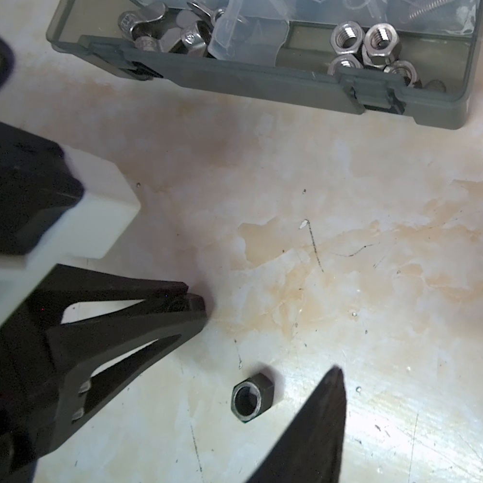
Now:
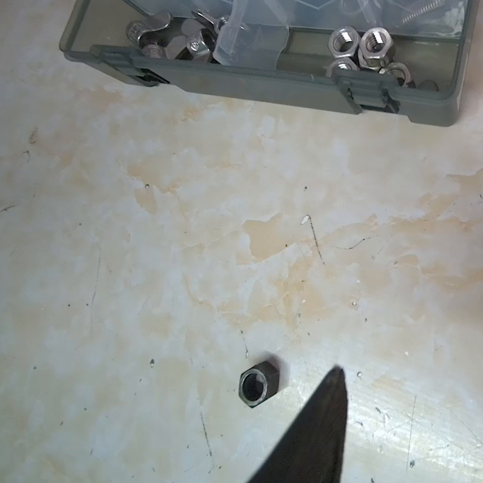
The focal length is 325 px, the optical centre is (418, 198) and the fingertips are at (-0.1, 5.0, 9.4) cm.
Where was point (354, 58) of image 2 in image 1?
[358, 55]
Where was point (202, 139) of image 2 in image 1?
[196, 136]
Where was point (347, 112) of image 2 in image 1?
[349, 112]
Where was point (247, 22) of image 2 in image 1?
[245, 15]
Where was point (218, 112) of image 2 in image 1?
[214, 109]
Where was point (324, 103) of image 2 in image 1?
[325, 101]
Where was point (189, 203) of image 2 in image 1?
[182, 204]
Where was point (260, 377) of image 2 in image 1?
[254, 390]
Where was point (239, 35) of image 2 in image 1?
[236, 28]
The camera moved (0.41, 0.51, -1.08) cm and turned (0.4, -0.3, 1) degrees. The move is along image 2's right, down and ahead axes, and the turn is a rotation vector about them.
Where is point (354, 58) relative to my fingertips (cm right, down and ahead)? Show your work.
Match in image 1: (358, 55)
Lens distortion: small
Without the rotation = (358, 55) rotated by (-0.4, 0.3, -1) degrees = (357, 59)
Shift in x = 357 - 354 = 3 px, too small to triangulate
Depth by eye ~ 23.1 cm
Right of the camera ~ -4.5 cm
Down from the camera ~ -9.3 cm
Offset = (right, down, depth) - fingertips = (-4.5, -9.3, 23.1) - (-0.1, 5.0, 9.4) = (-4.4, -14.3, 13.7) cm
Would closing now pinch that exact spot? no
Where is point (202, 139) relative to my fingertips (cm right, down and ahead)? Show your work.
Match in image 1: (196, 136)
Lens distortion: small
Without the rotation = (196, 136) rotated by (-0.4, 0.3, -1) degrees = (198, 142)
Shift in x = 198 - 202 = -4 px, too small to triangulate
Depth by eye ~ 25.9 cm
Right of the camera ~ -17.2 cm
Down from the camera ~ -4.4 cm
Offset = (right, down, depth) - fingertips = (-17.2, -4.4, 25.9) - (-0.1, 5.0, 9.4) = (-17.1, -9.4, 16.5) cm
Would closing now pinch that exact spot? no
